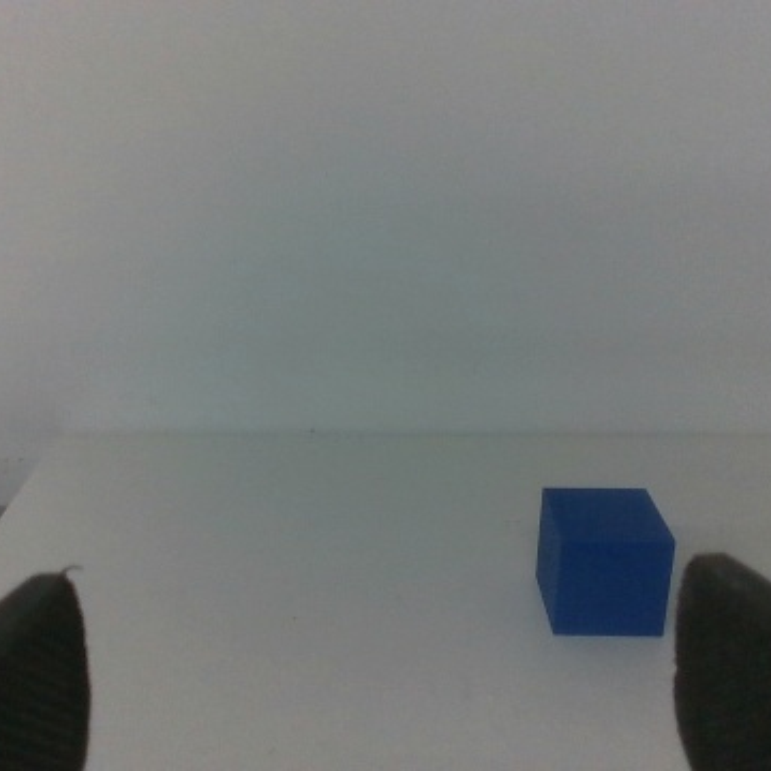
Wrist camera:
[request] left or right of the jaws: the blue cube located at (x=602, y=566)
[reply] right
